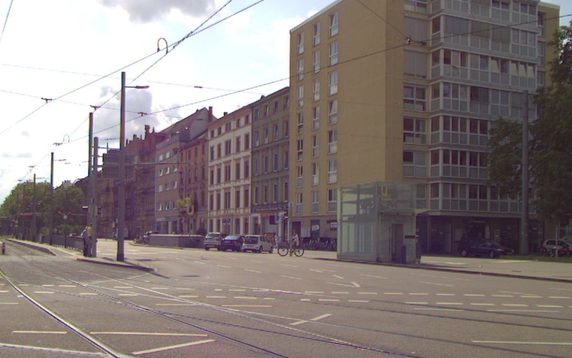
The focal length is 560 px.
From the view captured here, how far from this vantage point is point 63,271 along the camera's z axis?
19.3m

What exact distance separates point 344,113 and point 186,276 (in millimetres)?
36722

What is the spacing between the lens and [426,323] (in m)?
9.81

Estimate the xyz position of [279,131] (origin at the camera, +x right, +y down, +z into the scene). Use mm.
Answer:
(-921, -5016, 63988)

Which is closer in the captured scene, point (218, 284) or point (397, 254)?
point (218, 284)

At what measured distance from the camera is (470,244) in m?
46.3

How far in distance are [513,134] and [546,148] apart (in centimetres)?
284

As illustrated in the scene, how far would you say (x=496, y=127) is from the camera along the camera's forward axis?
152ft

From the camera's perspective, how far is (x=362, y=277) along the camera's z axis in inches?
744

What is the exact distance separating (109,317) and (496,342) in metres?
5.93

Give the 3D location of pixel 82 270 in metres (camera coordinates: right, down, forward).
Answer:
(-7.58, 3.24, 19.89)

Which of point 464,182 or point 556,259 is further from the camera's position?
point 464,182

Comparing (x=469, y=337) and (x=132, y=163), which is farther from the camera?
(x=132, y=163)

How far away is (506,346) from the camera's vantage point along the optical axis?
7955 millimetres

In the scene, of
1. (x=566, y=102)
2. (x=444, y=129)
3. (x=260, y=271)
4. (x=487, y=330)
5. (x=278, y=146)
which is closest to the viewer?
(x=487, y=330)

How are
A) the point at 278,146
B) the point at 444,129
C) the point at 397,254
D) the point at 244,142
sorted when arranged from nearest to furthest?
the point at 397,254 → the point at 444,129 → the point at 278,146 → the point at 244,142

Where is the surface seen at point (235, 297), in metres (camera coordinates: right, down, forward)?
(-1.15, 2.58, 12.56)

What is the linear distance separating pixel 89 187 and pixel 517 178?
31109 mm

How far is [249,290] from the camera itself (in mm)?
14344

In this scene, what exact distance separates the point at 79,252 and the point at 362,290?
24.0 metres

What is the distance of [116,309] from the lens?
10.1 m

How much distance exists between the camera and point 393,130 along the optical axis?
162ft

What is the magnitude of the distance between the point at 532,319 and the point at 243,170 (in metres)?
61.9
